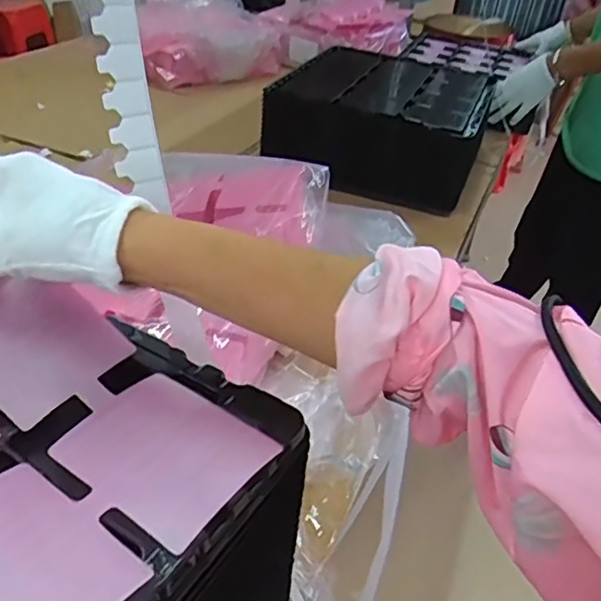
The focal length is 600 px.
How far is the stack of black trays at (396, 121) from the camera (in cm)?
106.9
